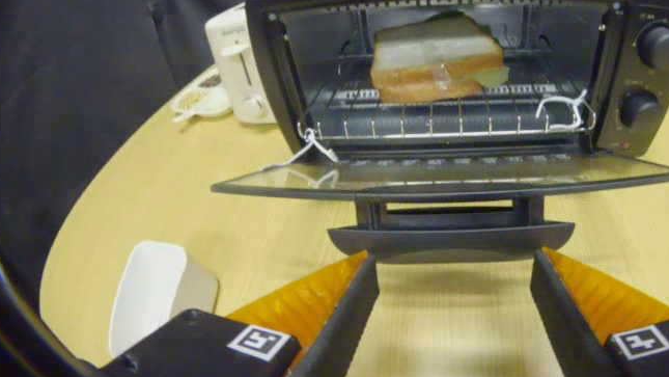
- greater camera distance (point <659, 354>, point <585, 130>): Point <585, 130>
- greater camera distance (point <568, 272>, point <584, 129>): Point <584, 129>
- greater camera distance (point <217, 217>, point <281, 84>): Point <217, 217>
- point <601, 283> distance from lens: 9.0 cm
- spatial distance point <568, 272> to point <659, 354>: 6.5 cm
